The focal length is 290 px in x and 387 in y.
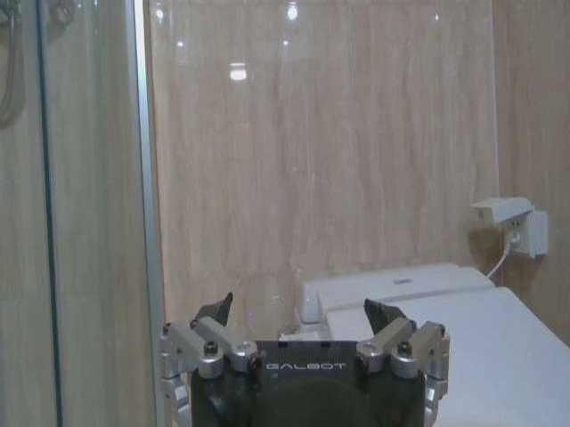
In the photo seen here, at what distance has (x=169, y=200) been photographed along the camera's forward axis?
0.842m

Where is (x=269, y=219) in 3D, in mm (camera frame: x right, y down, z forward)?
(-50, 5, 865)

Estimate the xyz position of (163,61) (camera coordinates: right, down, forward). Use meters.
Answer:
(-0.349, -0.332, 0.824)

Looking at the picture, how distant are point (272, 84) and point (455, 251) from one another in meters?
0.705

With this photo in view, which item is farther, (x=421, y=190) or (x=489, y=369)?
(x=421, y=190)

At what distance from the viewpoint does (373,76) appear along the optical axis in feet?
2.935

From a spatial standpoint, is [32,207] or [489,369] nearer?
[489,369]

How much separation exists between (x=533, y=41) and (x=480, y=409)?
32.72 inches

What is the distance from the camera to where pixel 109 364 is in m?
0.618

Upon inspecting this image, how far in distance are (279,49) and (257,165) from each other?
265 millimetres

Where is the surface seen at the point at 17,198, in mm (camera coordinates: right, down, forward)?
(-729, -37, 787)

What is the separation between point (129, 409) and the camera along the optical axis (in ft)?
2.322

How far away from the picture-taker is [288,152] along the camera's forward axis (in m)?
0.873

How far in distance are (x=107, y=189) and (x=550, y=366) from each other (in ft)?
2.972

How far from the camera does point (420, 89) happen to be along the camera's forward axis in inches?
36.05

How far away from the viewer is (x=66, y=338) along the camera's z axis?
49.7cm

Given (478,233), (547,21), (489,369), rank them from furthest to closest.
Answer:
1. (478,233)
2. (547,21)
3. (489,369)

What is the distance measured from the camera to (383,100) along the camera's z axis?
90.3 centimetres

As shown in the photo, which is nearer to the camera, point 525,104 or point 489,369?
point 489,369

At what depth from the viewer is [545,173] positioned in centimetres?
79.5

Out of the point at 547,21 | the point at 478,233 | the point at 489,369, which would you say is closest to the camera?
the point at 489,369

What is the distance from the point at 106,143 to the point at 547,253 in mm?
1196

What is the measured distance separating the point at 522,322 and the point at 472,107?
0.615 meters
